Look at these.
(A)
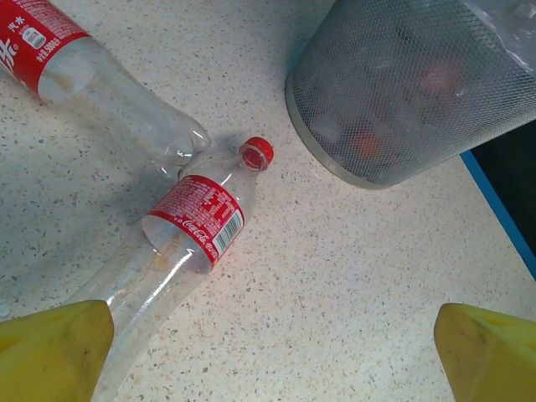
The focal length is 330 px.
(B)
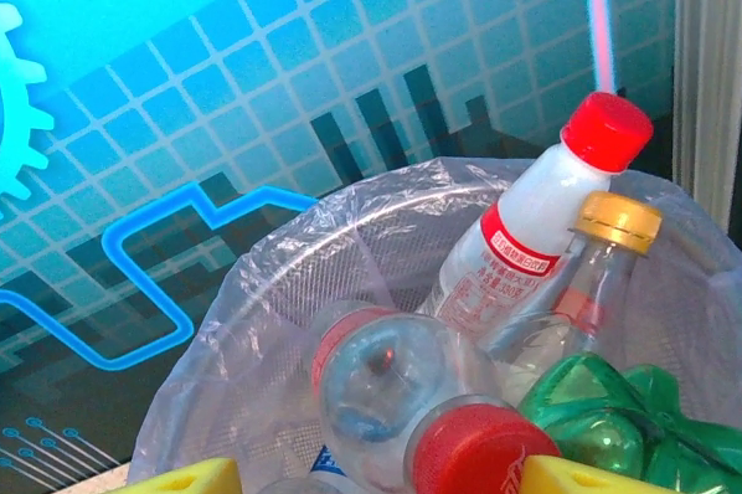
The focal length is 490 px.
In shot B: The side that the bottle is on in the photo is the right.
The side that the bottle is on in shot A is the left.
